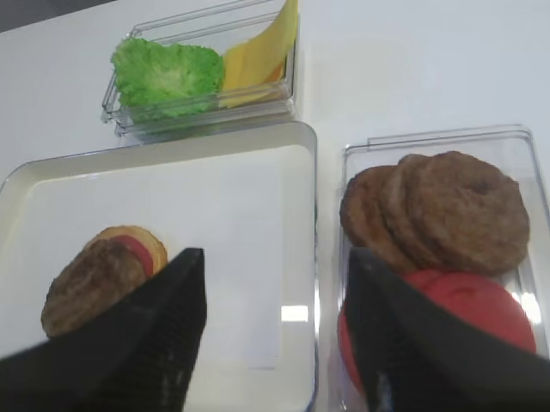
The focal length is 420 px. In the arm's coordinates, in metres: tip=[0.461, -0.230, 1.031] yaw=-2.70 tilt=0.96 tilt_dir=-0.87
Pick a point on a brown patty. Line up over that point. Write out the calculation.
Brown patty: pixel (467, 209)
Spot straight below the gripper: (375, 374)
Offset right in the picture ≈ 0.078 m
Offset up in the picture ≈ 0.096 m
Picture right, in the arm's axes = (cos(yaw), sin(yaw)) = (cos(-2.70), sin(-2.70)) = (-0.904, -0.427)
Picture up, in the arm's axes = (-sin(yaw), cos(yaw)) = (0.427, -0.904)
Move = offset right × picture right + offset up × picture up = 0.078 × (-0.904, -0.427) + 0.096 × (0.427, -0.904) = (-0.030, -0.120) m
New position = tip + move = (0.461, -0.230) + (-0.030, -0.120) = (0.431, -0.350) m
Length of the move = √((-0.030)² + (-0.120)²) = 0.124 m
Lined up before moving (within 0.02 m)? 0.124 ≥ 0.02, so no
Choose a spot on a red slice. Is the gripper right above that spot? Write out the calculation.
Red slice: pixel (468, 295)
Spot straight below the gripper: (375, 374)
Offset right in the picture ≈ 0.068 m
Offset up in the picture ≈ 0.042 m
Picture right, in the arm's axes = (cos(yaw), sin(yaw)) = (cos(-2.70), sin(-2.70)) = (-0.904, -0.427)
Picture up, in the arm's axes = (-sin(yaw), cos(yaw)) = (0.427, -0.904)
Move = offset right × picture right + offset up × picture up = 0.068 × (-0.904, -0.427) + 0.042 × (0.427, -0.904) = (-0.044, -0.067) m
New position = tip + move = (0.461, -0.230) + (-0.044, -0.067) = (0.417, -0.297) m
Length of the move = √((-0.044)² + (-0.067)²) = 0.080 m
Lined up (within 0.02 m)? 0.080 ≥ 0.02, so no
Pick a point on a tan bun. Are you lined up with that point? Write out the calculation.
Tan bun: pixel (143, 236)
Spot straight below the gripper: (375, 374)
Offset right in the picture ≈ -0.193 m
Offset up in the picture ≈ 0.121 m
Picture right, in the arm's axes = (cos(yaw), sin(yaw)) = (cos(-2.70), sin(-2.70)) = (-0.904, -0.427)
Picture up, in the arm's axes = (-sin(yaw), cos(yaw)) = (0.427, -0.904)
Move = offset right × picture right + offset up × picture up = -0.193 × (-0.904, -0.427) + 0.121 × (0.427, -0.904) = (0.226, -0.027) m
New position = tip + move = (0.461, -0.230) + (0.226, -0.027) = (0.687, -0.257) m
Length of the move = √(0.226² + (-0.027)²) = 0.228 m
Lined up (within 0.02 m)? 0.228 ≥ 0.02, so no
